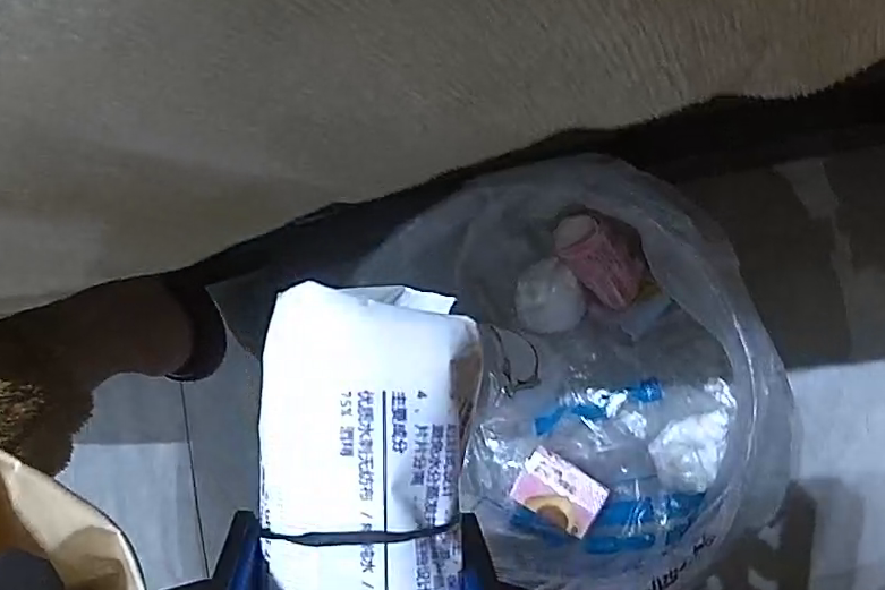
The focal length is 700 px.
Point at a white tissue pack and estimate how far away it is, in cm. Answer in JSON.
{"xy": [366, 370], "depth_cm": 9.7}
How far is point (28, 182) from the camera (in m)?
0.158
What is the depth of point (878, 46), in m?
0.107
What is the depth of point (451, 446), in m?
0.102
